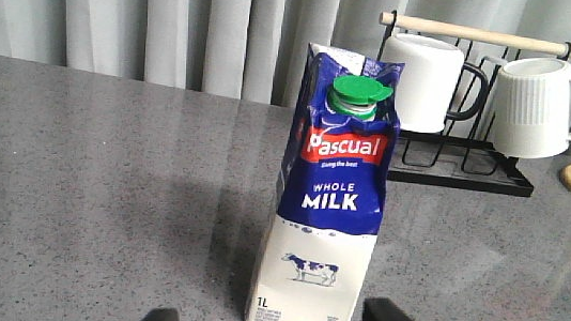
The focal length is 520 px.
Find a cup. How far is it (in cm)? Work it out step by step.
Position in the image: (533, 89)
Endpoints: (543, 156), (548, 58)
Apparent size = √((548 − 543)² + (156 − 58)²) = 98 px
Real size ≈ 11.3 cm
Depth = focal length × real size / apparent size = 520 × 11.3 / 98 = 60.0 cm
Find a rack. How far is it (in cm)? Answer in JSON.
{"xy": [445, 158], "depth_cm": 72.0}
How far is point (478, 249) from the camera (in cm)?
55.4
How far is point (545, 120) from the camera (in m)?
0.601
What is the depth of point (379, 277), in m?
0.480
